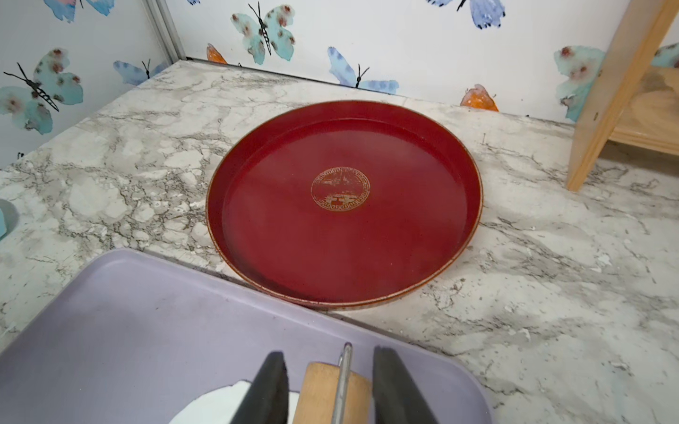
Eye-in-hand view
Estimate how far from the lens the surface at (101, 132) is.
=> 19.6 in
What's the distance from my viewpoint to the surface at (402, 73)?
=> 20.4 in
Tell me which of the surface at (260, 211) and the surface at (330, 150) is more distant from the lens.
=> the surface at (330, 150)
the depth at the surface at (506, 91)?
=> 18.3 in
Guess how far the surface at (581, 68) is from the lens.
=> 16.2 in
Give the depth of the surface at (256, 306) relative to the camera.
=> 11.4 in
